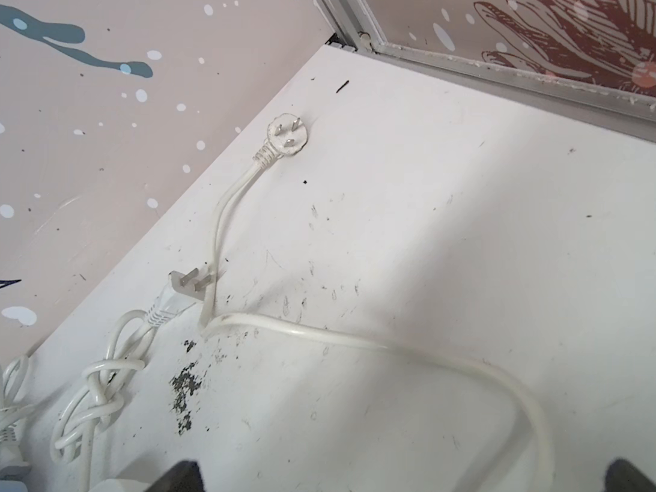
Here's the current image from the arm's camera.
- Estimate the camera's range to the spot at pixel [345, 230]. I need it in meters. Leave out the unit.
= 0.282
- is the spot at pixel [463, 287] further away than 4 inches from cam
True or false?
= True.
